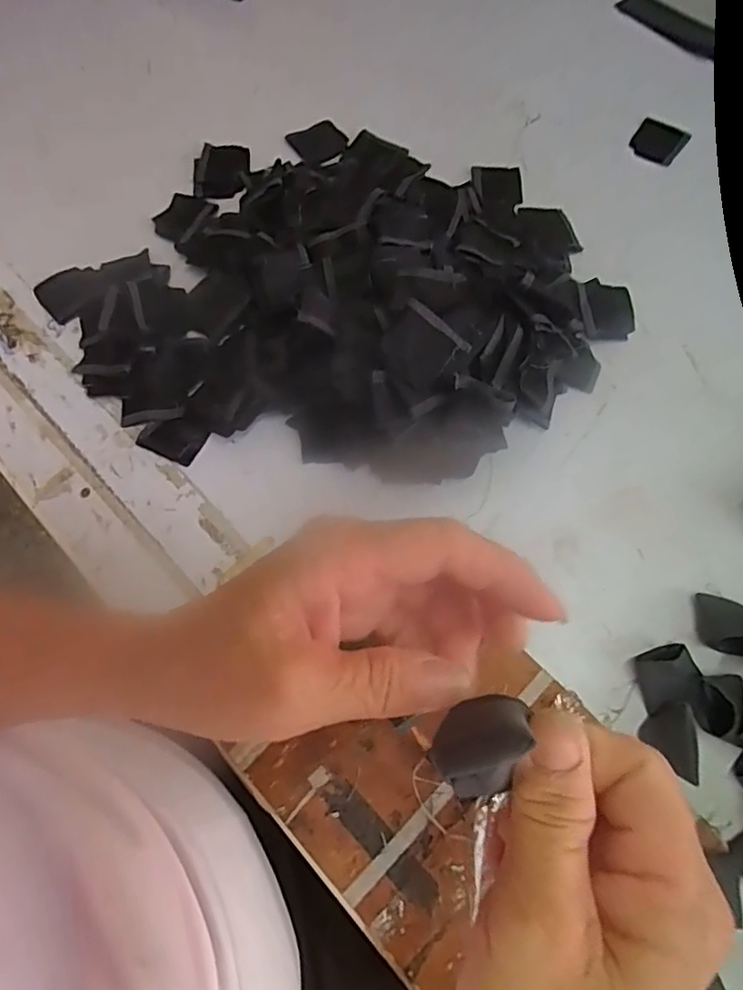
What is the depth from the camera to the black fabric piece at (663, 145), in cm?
57.8
